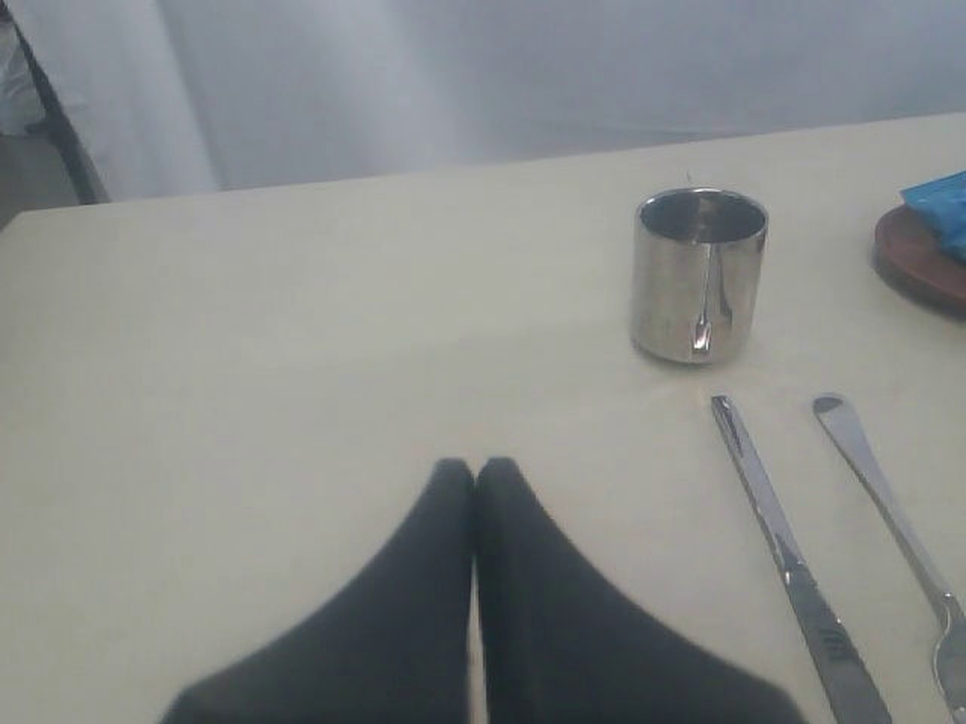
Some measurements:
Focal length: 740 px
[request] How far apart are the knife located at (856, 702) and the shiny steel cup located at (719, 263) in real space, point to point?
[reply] 7.8 inches.
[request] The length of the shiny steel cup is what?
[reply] 4.0 inches.
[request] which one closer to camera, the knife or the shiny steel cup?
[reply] The knife.
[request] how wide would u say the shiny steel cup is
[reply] 2.5 inches.
